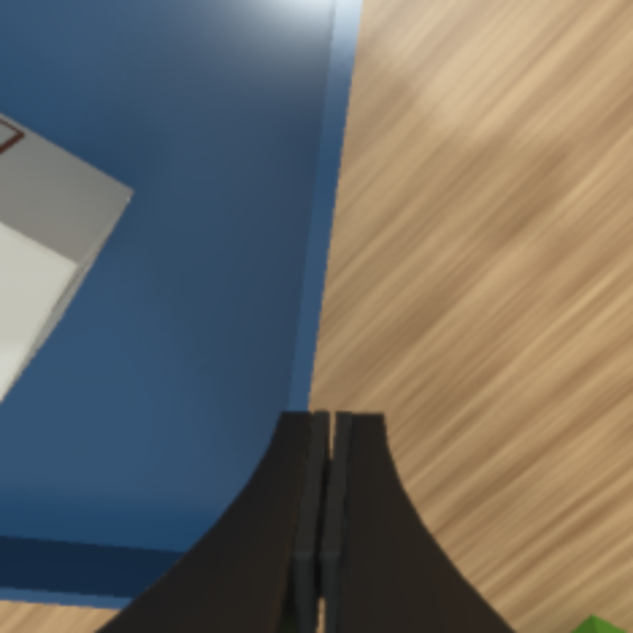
- which nearer the point at 536,380 or the point at 33,166: The point at 33,166.
- depth of the point at 580,293: 19 cm.
- true distance the tray seen at 58,4 to the point at 347,320: 9 cm.
